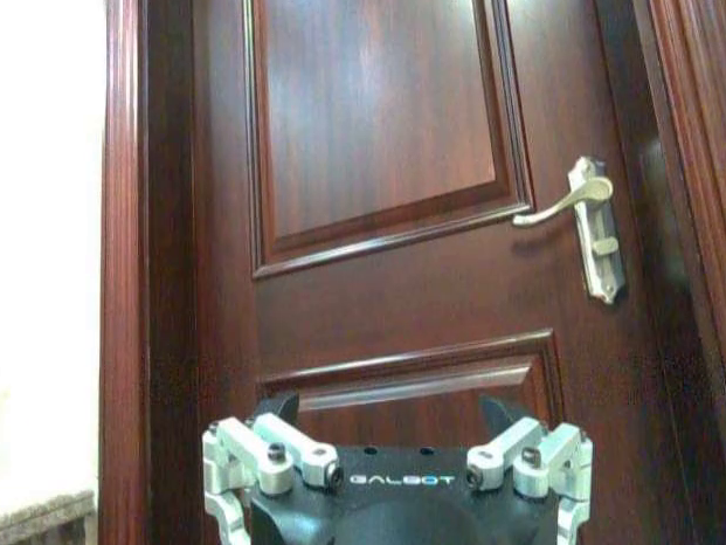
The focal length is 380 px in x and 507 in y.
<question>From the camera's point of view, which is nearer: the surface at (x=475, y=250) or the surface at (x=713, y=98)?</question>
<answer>the surface at (x=713, y=98)</answer>
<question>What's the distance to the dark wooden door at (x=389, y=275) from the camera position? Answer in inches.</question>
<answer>23.6 in</answer>
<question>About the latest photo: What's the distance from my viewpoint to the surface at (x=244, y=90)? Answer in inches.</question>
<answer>28.5 in</answer>
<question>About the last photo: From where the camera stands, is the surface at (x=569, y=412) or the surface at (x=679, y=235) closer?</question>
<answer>the surface at (x=679, y=235)</answer>
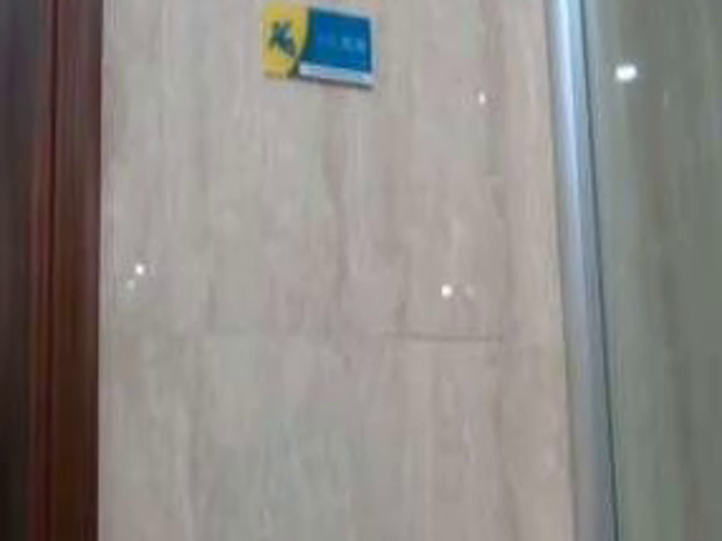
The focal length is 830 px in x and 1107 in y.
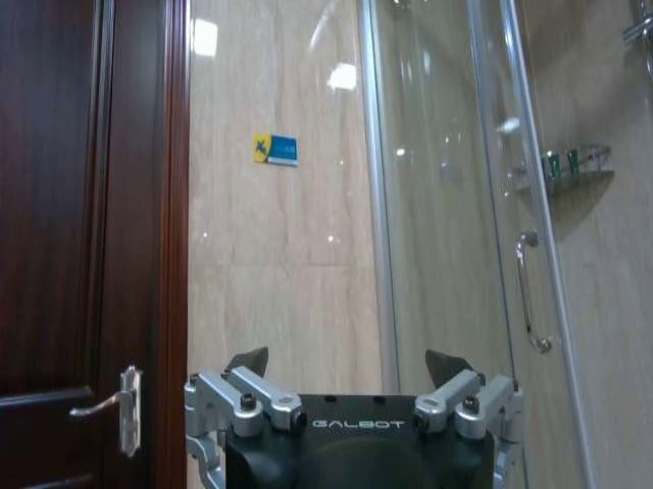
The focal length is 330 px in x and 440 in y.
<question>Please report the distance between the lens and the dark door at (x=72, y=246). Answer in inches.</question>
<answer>31.4 in</answer>
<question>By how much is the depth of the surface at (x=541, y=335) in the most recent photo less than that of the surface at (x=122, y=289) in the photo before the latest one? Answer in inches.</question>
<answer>8.9 in</answer>
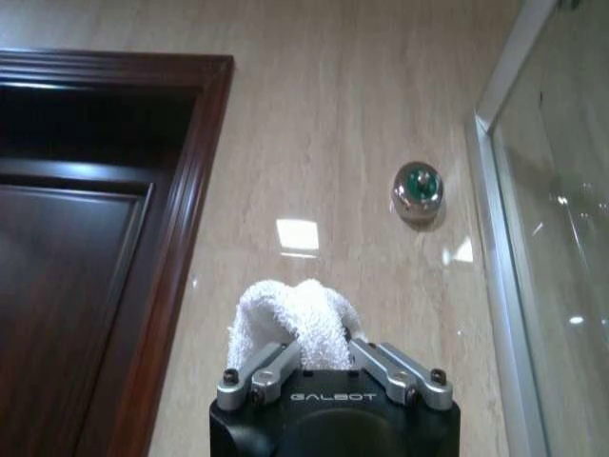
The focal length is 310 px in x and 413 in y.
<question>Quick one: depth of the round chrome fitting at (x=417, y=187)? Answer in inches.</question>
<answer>22.4 in</answer>
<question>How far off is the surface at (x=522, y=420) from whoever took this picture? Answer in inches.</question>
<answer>16.4 in</answer>
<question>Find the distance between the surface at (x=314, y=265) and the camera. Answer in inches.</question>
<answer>21.0 in</answer>
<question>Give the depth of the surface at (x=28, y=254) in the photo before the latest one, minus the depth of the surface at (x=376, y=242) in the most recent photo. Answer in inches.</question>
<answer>8.7 in</answer>
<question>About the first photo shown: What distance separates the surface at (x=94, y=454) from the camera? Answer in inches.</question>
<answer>25.6 in</answer>
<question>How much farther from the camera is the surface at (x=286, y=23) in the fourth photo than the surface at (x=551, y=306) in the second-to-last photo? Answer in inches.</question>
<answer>7.6 in</answer>
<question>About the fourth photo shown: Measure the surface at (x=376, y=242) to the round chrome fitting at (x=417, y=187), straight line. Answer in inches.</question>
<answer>4.4 in</answer>
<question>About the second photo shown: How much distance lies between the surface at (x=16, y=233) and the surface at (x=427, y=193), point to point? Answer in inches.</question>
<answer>16.8 in</answer>
